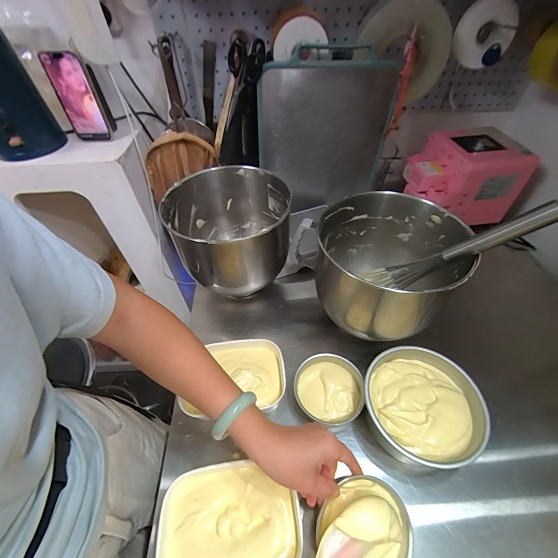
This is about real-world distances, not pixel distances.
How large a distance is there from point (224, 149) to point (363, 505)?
0.672m

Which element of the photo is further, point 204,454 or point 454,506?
point 454,506

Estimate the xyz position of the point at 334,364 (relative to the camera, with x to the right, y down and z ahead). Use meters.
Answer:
(0.095, 0.146, 0.490)

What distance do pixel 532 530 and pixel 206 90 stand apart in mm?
1891

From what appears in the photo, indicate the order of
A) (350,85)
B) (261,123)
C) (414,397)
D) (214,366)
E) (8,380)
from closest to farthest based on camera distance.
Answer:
1. (8,380)
2. (214,366)
3. (414,397)
4. (350,85)
5. (261,123)

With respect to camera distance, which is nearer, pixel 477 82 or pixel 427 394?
pixel 427 394

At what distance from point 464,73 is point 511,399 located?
808 millimetres

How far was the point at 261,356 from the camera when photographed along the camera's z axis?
49.8 cm

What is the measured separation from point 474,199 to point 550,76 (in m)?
0.331

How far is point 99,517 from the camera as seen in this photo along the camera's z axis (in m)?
0.305

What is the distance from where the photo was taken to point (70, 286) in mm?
260

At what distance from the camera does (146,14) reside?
0.628 m

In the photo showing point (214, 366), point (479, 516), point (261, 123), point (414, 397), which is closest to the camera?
point (214, 366)

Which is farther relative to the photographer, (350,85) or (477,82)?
(477,82)

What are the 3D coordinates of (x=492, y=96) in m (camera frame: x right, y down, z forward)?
(0.538, -0.459, 0.721)

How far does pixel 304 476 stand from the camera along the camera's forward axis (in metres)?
0.298

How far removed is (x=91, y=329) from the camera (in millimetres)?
294

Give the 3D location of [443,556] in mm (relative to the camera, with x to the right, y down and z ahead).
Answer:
(662, 1121, 1157)

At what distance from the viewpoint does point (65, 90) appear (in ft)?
1.940

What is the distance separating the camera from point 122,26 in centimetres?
64.6

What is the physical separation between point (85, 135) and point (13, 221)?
0.563 meters

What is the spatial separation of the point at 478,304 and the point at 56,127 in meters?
1.083

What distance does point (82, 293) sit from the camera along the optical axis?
0.883 ft
